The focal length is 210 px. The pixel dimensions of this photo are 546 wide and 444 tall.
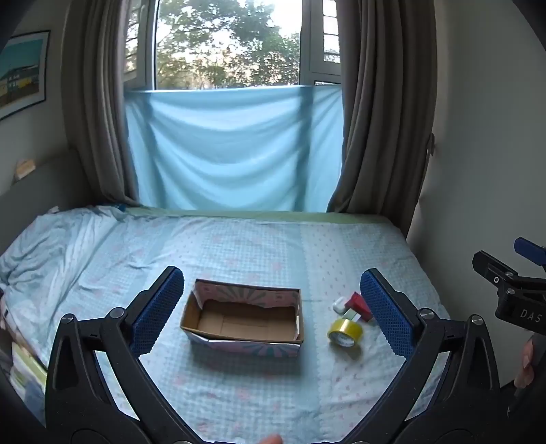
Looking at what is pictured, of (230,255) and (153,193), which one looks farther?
(153,193)

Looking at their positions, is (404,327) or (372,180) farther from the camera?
(372,180)

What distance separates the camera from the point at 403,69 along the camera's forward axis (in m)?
0.66

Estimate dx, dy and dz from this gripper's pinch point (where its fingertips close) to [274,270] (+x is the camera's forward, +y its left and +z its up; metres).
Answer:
(0.616, -0.005, -0.191)

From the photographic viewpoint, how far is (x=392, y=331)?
7.5 cm

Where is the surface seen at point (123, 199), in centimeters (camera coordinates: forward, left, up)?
(104.2, 91.1, 5.6)

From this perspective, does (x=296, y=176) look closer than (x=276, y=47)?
No

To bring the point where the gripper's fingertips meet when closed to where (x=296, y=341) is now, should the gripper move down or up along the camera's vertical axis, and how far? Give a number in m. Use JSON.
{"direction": "down", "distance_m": 0.287}

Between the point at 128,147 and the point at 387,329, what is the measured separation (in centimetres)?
137.7

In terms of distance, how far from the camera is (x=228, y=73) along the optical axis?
36.68 inches

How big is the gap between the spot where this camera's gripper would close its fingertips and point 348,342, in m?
0.52

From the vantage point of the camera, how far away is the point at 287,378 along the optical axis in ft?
1.36

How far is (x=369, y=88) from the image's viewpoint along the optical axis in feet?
2.34

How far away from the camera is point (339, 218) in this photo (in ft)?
3.32

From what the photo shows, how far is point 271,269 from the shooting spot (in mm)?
750

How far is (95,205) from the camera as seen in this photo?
0.97 m

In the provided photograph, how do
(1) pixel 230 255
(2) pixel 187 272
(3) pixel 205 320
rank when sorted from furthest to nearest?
(1) pixel 230 255 → (2) pixel 187 272 → (3) pixel 205 320

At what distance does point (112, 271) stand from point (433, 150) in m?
1.57

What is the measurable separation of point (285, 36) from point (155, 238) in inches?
47.33

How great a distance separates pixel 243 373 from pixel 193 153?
3.626 ft

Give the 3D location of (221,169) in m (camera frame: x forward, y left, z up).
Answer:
(1.184, 0.298, 0.225)

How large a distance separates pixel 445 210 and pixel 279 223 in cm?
80.9

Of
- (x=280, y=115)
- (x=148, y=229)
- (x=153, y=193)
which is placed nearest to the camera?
(x=148, y=229)

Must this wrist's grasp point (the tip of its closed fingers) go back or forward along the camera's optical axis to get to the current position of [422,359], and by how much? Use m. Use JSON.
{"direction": "back", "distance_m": 0.087}

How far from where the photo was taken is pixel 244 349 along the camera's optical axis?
45.5 cm

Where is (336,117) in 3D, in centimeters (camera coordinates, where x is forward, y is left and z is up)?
(101.2, -34.1, 48.6)

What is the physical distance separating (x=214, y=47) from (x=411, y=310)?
1.26m
